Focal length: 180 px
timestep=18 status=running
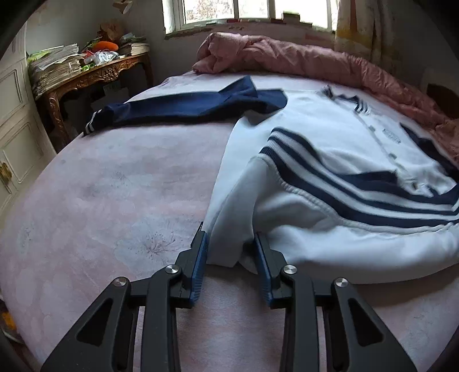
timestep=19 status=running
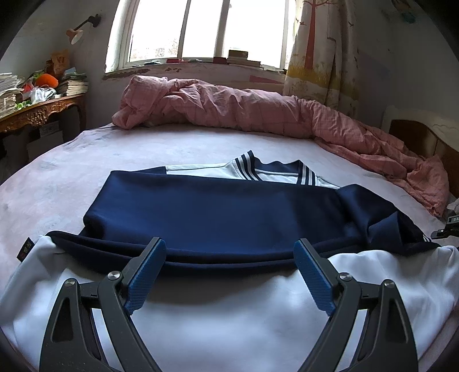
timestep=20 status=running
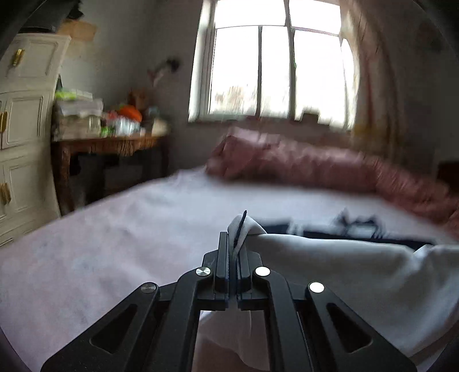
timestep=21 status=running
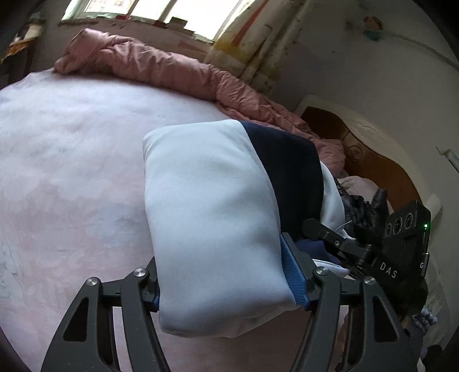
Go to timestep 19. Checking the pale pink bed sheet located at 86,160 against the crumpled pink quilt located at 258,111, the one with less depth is the pale pink bed sheet.
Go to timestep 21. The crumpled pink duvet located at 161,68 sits 67.5 centimeters from the camera.
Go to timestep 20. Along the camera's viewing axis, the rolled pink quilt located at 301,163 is 83.3 centimeters out.
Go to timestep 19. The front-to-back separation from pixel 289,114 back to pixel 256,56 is 21.9 centimeters.
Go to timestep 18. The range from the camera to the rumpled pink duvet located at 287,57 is 67.8 centimeters.
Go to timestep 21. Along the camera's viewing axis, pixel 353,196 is 43.8 centimeters out.
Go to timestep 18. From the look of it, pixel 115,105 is 36.8 centimeters from the camera.
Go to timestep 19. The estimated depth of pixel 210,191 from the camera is 26.9 centimeters.
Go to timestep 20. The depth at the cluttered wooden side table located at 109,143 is 80.9 centimeters.
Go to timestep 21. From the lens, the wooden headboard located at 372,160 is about 89.2 centimeters away.
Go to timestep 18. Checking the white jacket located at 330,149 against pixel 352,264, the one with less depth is pixel 352,264.
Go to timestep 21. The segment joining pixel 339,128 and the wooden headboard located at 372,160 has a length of 37.8 centimeters.
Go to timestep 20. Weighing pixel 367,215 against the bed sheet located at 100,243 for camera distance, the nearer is the bed sheet located at 100,243.
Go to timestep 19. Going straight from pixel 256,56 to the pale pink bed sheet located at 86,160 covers 119.3 centimeters.
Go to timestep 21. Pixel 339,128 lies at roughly 111.9 centimeters from the camera.
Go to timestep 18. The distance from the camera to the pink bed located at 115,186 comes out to 18.1 centimeters.
